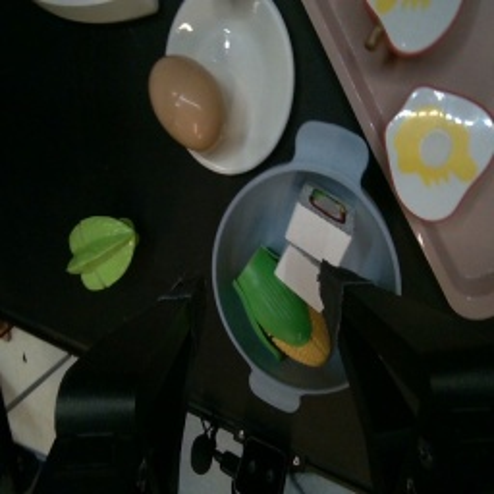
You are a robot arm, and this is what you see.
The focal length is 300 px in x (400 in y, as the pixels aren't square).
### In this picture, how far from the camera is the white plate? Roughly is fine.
About 23 cm

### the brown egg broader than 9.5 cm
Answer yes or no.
No

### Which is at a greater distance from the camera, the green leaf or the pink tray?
The green leaf

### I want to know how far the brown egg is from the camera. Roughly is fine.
About 21 cm

